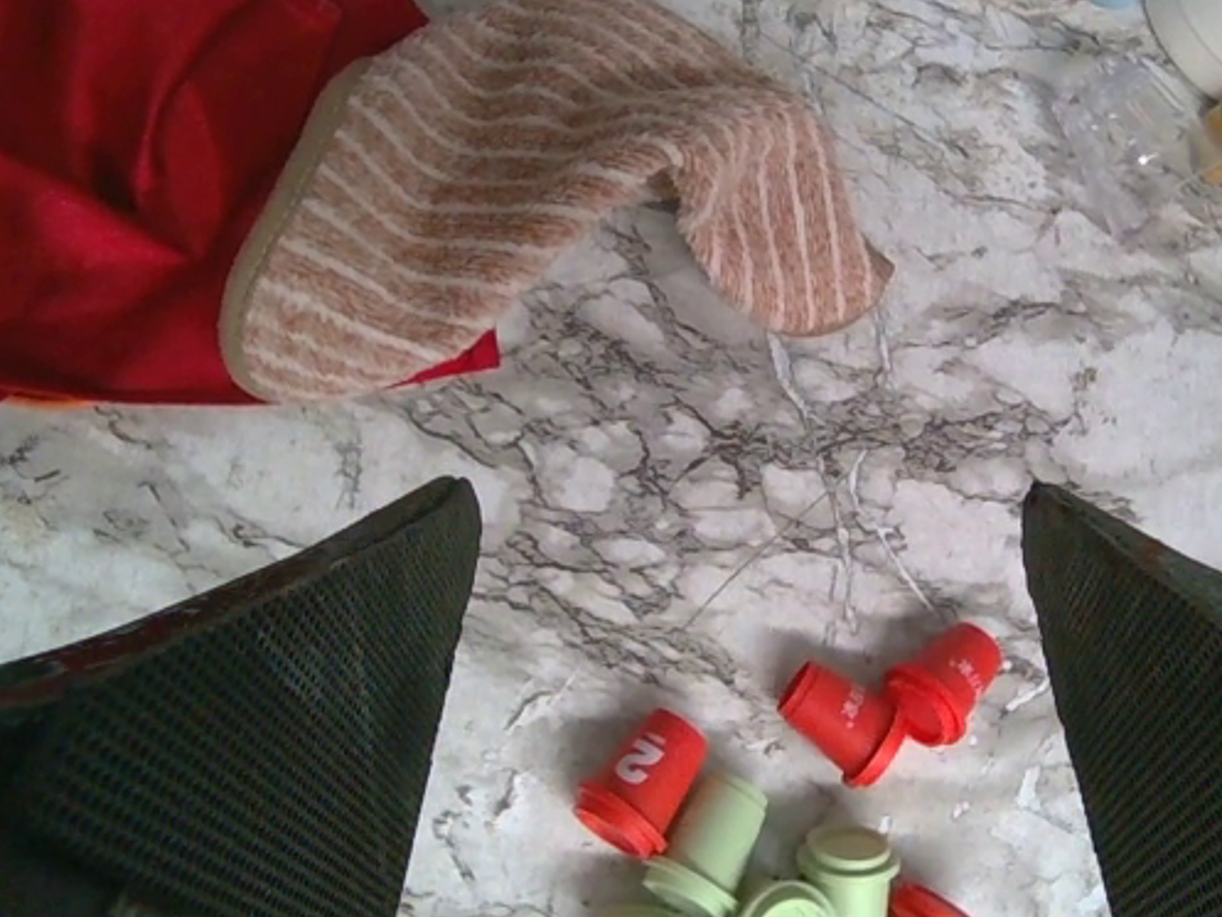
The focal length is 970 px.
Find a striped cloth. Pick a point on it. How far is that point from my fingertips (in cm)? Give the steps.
Where the fingertips would meet: pixel (715, 500), depth ≈ 15.0 cm
Striped cloth: pixel (458, 158), depth ≈ 32.7 cm
Forward = object depth - fingertip depth = 32.7 - 15.0 = 17.7 cm
Right of the fingertips ≈ -9.5 cm
Down from the fingertips ≈ -9.5 cm
Distance = sqrt(forward^2 + right^2 + down^2) = sqrt(17.7^2 + (-9.5)^2 + (-9.5)^2) = 22.2 cm
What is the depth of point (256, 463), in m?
0.334
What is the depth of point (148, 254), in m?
0.296
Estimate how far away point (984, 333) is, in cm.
44.0
